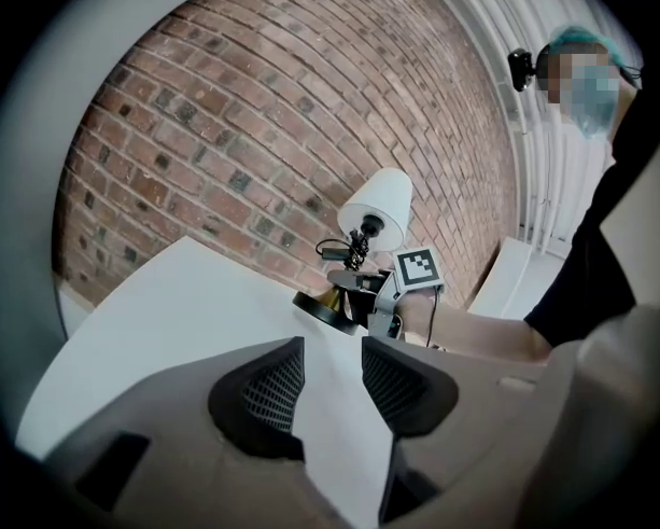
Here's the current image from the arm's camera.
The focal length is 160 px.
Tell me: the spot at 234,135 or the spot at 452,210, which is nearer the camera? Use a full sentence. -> Between the spot at 234,135 and the spot at 452,210, the one that comes first in depth is the spot at 234,135.
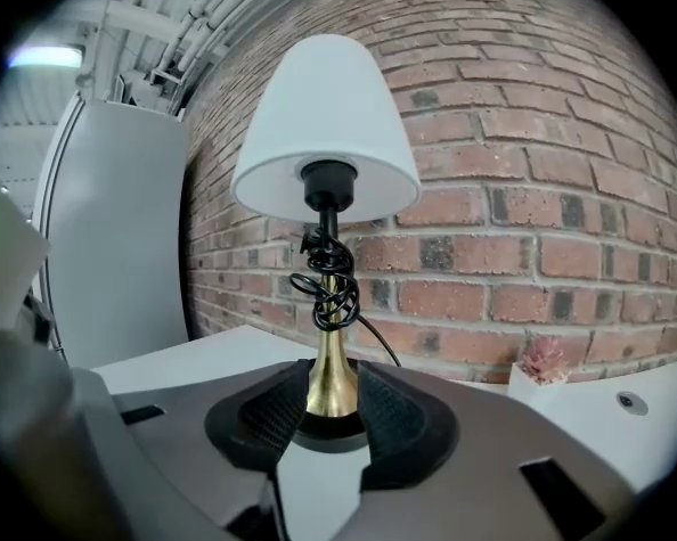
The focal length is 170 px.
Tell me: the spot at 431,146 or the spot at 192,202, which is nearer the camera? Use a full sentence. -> Between the spot at 431,146 and the spot at 192,202, the one that comes first in depth is the spot at 431,146.
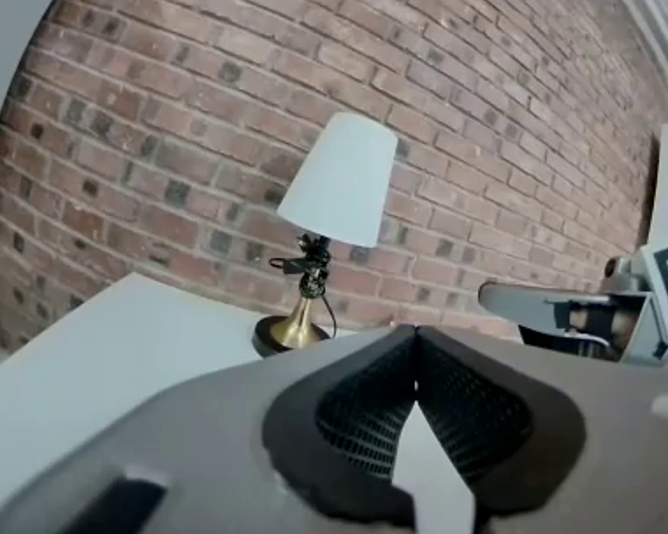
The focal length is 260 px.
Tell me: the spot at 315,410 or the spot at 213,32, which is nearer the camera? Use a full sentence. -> Between the spot at 315,410 and the spot at 213,32, the one that comes first in depth is the spot at 315,410.
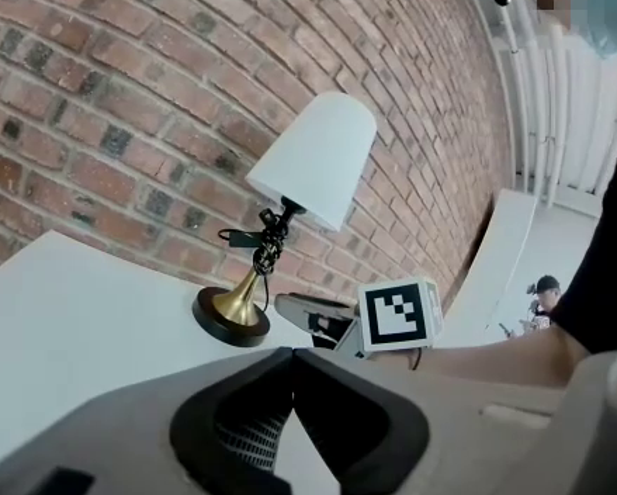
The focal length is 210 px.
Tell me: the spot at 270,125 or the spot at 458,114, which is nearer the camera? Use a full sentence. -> Between the spot at 270,125 and the spot at 458,114, the one that comes first in depth is the spot at 270,125.
